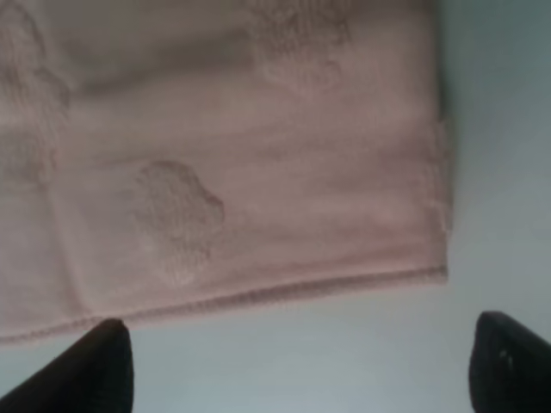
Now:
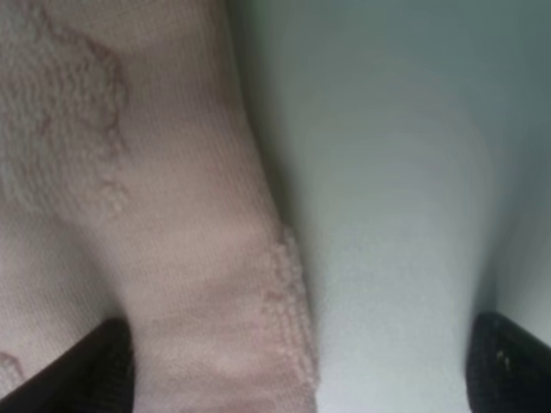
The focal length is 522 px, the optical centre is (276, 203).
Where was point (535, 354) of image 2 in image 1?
on the gripper
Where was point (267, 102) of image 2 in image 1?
[450, 13]
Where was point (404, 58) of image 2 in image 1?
out of view
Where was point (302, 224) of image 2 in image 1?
[461, 108]
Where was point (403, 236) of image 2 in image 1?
[536, 122]
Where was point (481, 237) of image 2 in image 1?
out of view
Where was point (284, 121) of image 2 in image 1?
[460, 28]
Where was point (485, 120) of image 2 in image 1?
out of view
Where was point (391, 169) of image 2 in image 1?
[534, 70]
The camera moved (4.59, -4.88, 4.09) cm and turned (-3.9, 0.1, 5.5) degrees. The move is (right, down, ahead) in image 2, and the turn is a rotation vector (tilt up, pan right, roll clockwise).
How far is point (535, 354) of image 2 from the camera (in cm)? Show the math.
Match in image 1: it moves with the camera, so can't triangulate
Depth by eye: about 8.8 cm
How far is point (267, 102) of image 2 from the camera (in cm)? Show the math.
Match in image 1: (450, 13)
Lens distortion: small
Without the rotation = (450, 13) rotated by (3.9, -0.1, -5.5) degrees = (433, -45)
Shift in x = 433 - 267 = 166 px
Pixels from centre = 433 - 276 = 157 px
Depth = (focal length * move right - pixels from centre * move ahead) / shift = (522 * 4.59 - 157 * 4.09) / 166 = (2395.98 - 642.13) / 166 = 1753.85 / 166 = 10.6 cm
